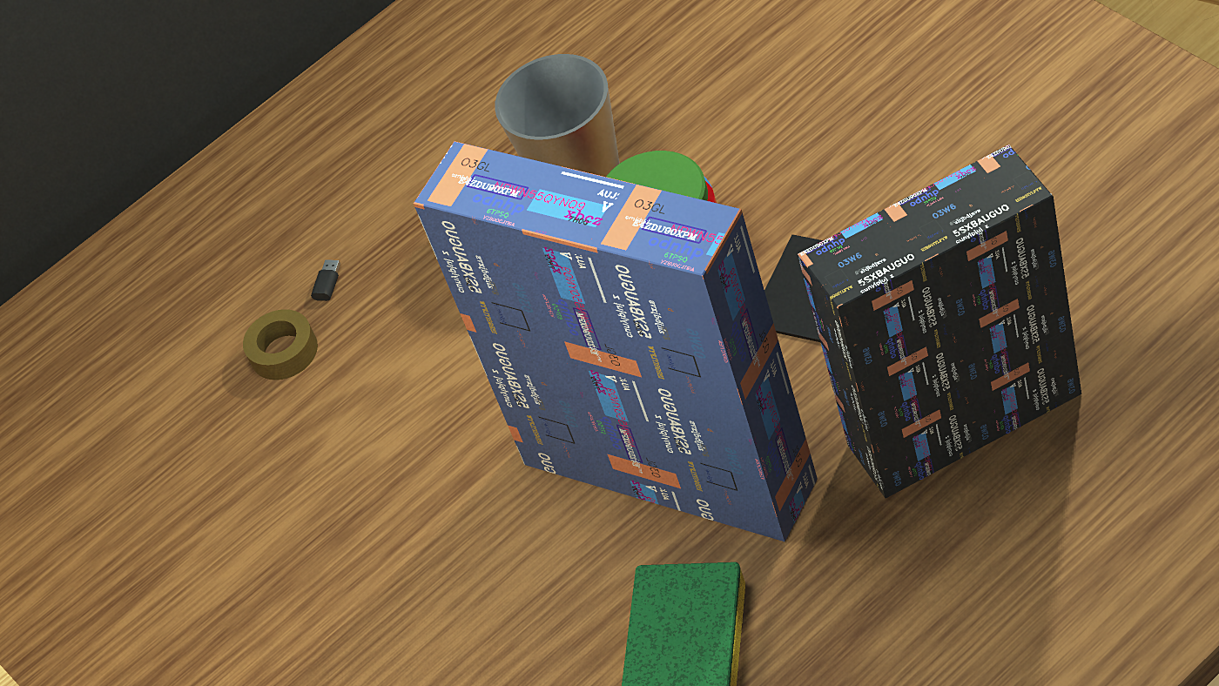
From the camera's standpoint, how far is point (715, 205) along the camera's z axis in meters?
1.65

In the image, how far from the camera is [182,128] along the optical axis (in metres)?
2.25

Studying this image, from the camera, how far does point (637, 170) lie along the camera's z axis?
195.9 centimetres

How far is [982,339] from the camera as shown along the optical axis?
1.77 m

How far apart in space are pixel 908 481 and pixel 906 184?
280 millimetres

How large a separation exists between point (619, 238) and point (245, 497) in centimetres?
46.2

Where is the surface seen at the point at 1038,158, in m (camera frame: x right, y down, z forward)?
(0.324, -0.139, 2.007)

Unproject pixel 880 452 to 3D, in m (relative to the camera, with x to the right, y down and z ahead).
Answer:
(0.185, 0.074, 1.806)

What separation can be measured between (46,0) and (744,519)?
27.93 inches

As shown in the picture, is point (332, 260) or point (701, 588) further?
point (332, 260)

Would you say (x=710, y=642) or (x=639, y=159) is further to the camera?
(x=639, y=159)

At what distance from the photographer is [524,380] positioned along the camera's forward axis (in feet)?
6.01

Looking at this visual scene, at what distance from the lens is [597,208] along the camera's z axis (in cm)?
167.2

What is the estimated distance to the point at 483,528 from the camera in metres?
1.91

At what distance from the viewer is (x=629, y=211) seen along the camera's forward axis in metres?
1.67

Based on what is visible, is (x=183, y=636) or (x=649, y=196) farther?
(x=183, y=636)

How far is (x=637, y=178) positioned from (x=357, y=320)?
0.26m

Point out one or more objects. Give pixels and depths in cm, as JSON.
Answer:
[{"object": "cup", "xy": [558, 110], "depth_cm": 206.7}]
